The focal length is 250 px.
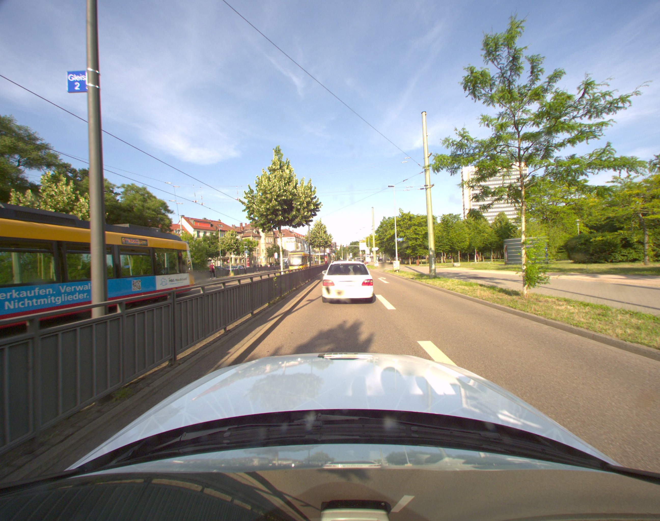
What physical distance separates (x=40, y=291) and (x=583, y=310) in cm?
1406

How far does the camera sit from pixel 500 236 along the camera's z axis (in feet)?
152

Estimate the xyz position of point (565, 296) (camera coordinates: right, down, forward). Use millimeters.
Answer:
(6908, 1112, 7374)

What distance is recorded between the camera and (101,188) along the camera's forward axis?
2.44 metres

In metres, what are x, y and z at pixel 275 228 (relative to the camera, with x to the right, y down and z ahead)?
(-2.98, -1.51, 12.36)

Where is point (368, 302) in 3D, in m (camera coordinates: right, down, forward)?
(1.09, 1.39, 8.08)

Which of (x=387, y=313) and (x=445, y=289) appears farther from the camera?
(x=445, y=289)

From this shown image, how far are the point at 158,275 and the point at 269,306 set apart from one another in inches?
288

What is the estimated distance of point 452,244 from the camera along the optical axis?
146ft

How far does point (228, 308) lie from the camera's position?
191 inches

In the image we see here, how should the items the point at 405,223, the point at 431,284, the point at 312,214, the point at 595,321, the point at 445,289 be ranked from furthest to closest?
1. the point at 405,223
2. the point at 431,284
3. the point at 312,214
4. the point at 445,289
5. the point at 595,321

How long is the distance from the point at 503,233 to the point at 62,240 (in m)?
54.0

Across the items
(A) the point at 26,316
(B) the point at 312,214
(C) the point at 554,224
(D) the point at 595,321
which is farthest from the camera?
(C) the point at 554,224

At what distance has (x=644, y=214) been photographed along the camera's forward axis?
16.7m

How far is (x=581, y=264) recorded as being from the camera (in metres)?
20.6

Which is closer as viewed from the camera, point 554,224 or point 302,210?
point 302,210

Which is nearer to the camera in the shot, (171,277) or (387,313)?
(387,313)

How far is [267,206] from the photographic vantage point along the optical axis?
10450mm

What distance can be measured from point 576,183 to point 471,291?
461 cm

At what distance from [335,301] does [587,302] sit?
6929mm

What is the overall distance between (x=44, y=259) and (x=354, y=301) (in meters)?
11.4

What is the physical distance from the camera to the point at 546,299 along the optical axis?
7.05 m

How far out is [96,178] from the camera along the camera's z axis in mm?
2400
